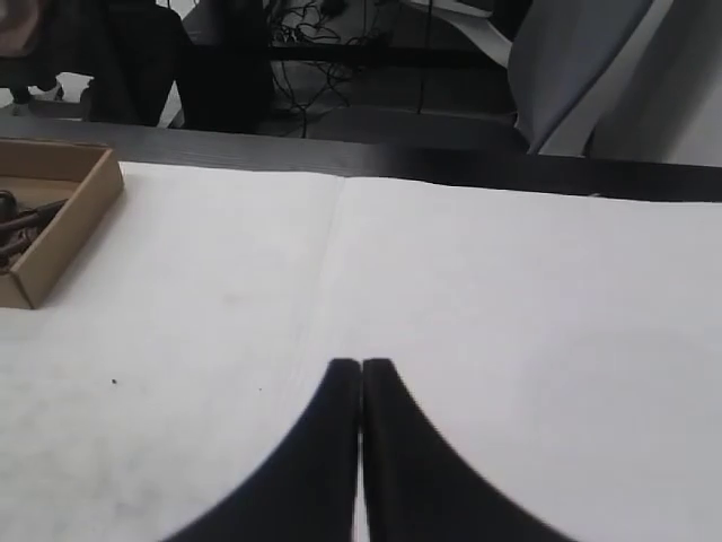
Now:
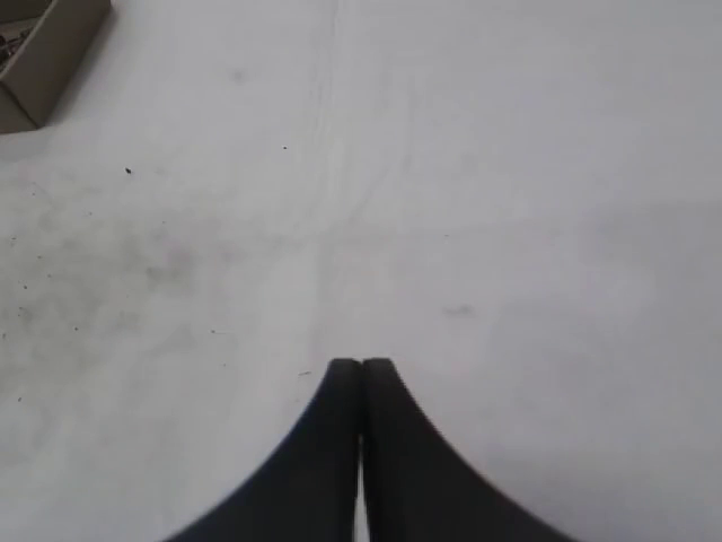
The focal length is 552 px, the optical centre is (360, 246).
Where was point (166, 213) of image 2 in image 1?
[142, 439]
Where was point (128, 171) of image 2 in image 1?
[113, 381]
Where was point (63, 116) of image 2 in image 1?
[60, 301]
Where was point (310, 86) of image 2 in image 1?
[293, 323]
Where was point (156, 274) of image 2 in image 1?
[123, 510]
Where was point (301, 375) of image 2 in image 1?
out of view
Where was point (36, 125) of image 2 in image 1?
[32, 306]
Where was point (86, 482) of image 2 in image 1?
out of view
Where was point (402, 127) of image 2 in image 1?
hidden
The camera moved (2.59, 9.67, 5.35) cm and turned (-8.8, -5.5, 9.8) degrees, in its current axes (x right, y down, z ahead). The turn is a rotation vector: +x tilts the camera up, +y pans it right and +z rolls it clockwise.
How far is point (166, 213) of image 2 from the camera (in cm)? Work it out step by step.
Same point in image 1: (142, 439)
Lens distortion: small
Corrected for the turn = (142, 439) rotated by (8.8, 5.5, -9.8) degrees = (235, 371)
Parallax in y = 371 − 213 = 158 px
Pixels from centre = 371 − 246 = 125 px
Depth = (focal length × move down − pixels from centre × move ahead) ÷ parallax = (552 × 9.67 − 125 × 5.35) ÷ 158 = (5337.84 − 668.75) ÷ 158 = 4669.09 ÷ 158 = 29.6 cm
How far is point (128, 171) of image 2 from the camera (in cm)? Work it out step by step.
Same point in image 1: (113, 381)
Lens distortion: small
Corrected for the turn = (113, 381) rotated by (8.8, 5.5, -9.8) degrees = (198, 324)
Parallax in y = 324 − 171 = 153 px
Pixels from centre = 324 − 246 = 78 px
Depth = (focal length × move down − pixels from centre × move ahead) ÷ parallax = (552 × 9.67 − 78 × 5.35) ÷ 153 = (5337.84 − 417.3) ÷ 153 = 4920.54 ÷ 153 = 32.2 cm
